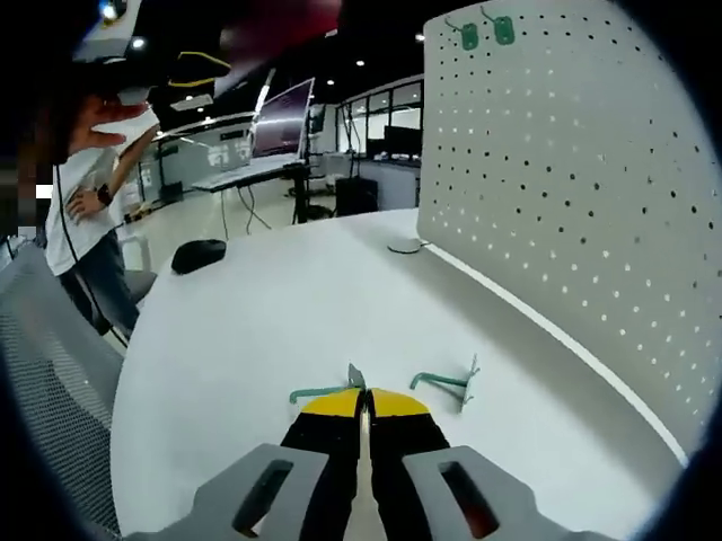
Q: Please report the distance between the lens and pixel (x=297, y=371). Use mm.
A: It's about 167 mm away.
Q: Length of the straight line joining pixel (x=375, y=209) and pixel (x=297, y=371), in mm?
A: 2379 mm
Q: which of pixel (x=429, y=118) and pixel (x=485, y=386) does the camera see from farther away
A: Pixel (x=429, y=118) is further.
Q: For this image, determine the depth of pixel (x=349, y=318). Use mm.
A: 220 mm or so.
Q: Range to pixel (x=375, y=209), in mm?
A: About 2403 mm from the camera.
Q: Work out how far pixel (x=429, y=118) is from pixel (x=267, y=104). Use mm.
A: Roughly 673 mm.
Q: Camera-to-pixel (x=172, y=194) range, in mm?
A: The camera is 4333 mm from pixel (x=172, y=194).
